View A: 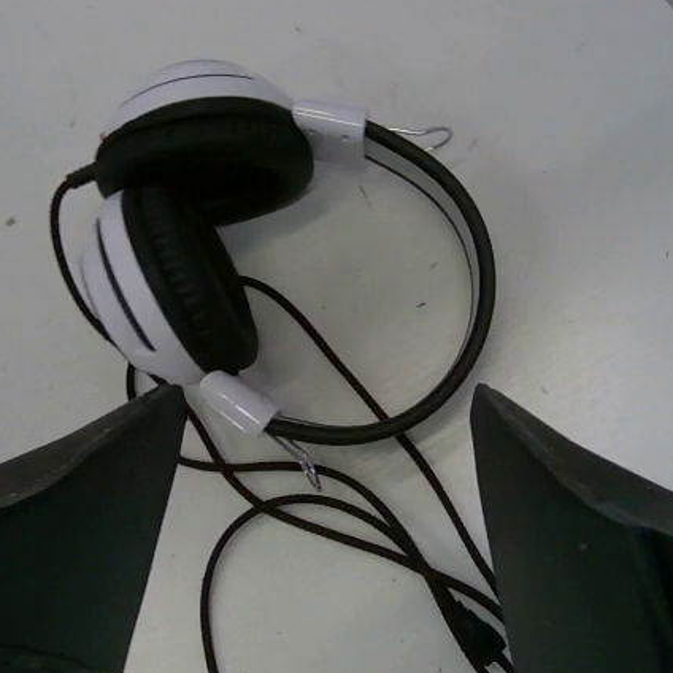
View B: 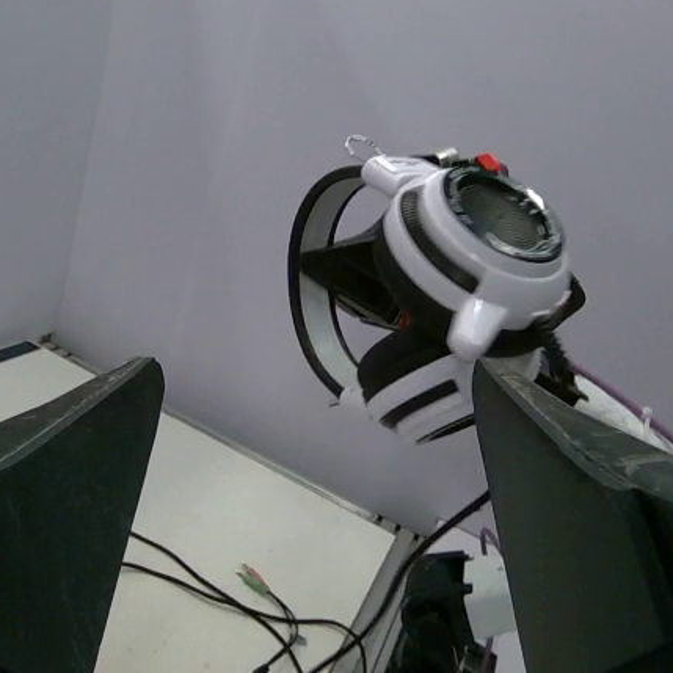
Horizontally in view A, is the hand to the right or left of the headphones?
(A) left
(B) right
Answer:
(B) right
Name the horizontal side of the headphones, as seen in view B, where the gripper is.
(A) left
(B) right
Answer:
(A) left
